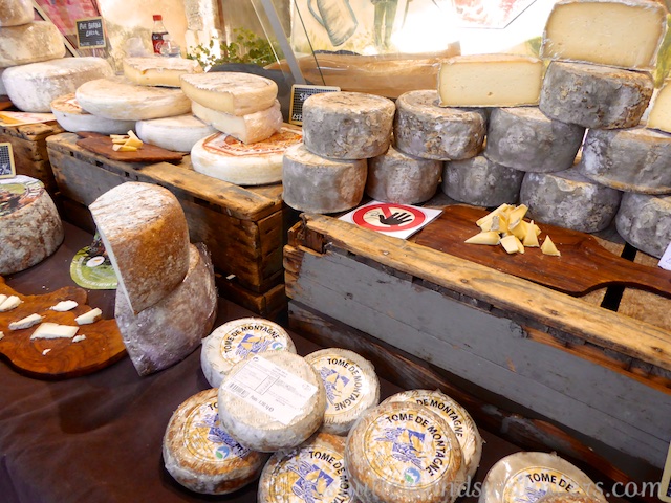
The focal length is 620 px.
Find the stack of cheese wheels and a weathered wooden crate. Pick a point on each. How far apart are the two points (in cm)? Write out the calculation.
Stack of cheese wheels: at (154, 275), depth ≈ 106.5 cm
Weathered wooden crate: at (207, 213), depth ≈ 129.4 cm
Difference in the image plane ≈ 12.7 cm
Depth difference = 129.4 − 106.5 = 22.9 cm
Straight-line distance = √(difference in the image plane² + depth difference²) = √(12.7² + 22.9²) = 26.2 cm
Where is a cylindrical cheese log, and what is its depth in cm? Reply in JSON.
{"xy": [594, 94], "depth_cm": 98.7}
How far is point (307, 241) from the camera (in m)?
1.14
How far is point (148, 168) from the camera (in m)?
1.38
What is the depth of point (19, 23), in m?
1.72
